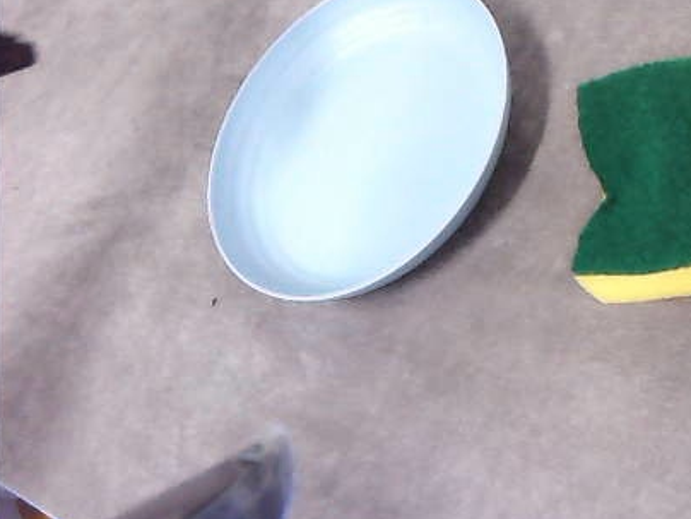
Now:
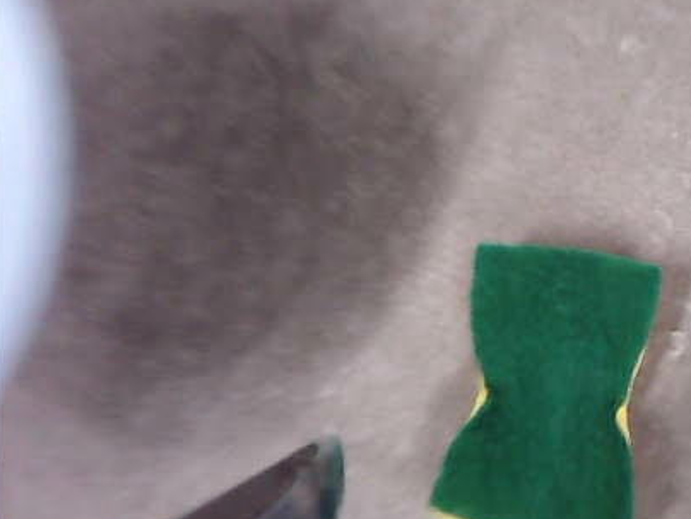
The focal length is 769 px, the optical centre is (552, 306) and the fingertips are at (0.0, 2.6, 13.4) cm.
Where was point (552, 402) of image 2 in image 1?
[650, 174]
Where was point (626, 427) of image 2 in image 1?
out of view
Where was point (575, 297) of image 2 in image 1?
[654, 94]
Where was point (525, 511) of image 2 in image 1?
[641, 250]
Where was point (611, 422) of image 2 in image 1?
out of view
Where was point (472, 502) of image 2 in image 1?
[600, 257]
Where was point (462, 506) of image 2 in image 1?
[594, 262]
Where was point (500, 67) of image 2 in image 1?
out of view
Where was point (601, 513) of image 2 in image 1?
out of view
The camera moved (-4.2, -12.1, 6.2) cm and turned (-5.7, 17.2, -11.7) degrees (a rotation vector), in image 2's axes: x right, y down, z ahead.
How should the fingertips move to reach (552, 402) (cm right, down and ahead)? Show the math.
Same point in image 1: (650, 174)
Lens distortion: small
Without the rotation = (650, 174) rotated by (5.7, -17.2, 11.7) degrees = (452, 93)
Parallax in y = 93 − 402 = -309 px
Pixels from centre = 93 − 306 = -213 px
Depth = (focal length × move down − pixels from centre × move ahead) / parallax = (769 × (-12.1) − (-213) × 6.2) / (-309) = (-9304.9 − (-1320.6)) / (-309) = -7984.3 / (-309) = 25.8 cm
Right of the camera = (x − centre x) × depth / focal length = (552 − 552) × 25.8 / 769 = 0.0 cm
Down from the camera = (y − centre y) × depth / focal length = (402 − 306) × 25.8 / 769 = 3.2 cm
From the fingertips = (right, down, depth) − fingertips = (0.0, 3.2, 25.8) − (0.0, 2.6, 13.4) = (0.0, 0.6, 12.4) cm
Is that point where the fingertips would close? no
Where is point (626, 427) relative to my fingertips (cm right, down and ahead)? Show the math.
Same point in image 1: out of view, so can't triangulate
Depth ≈ 27.9 cm
Right of the camera = (x − centre x) × depth / focal length = (626 − 552) × 27.9 / 769 = 2.7 cm
Down from the camera = (y − centre y) × depth / focal length = (427 − 306) × 27.9 / 769 = 4.4 cm
From the fingertips = (right, down, depth) − fingertips = (2.7, 4.4, 27.9) − (0.0, 2.6, 13.4) = (2.7, 1.8, 14.5) cm
Is that point where the fingertips would close? no
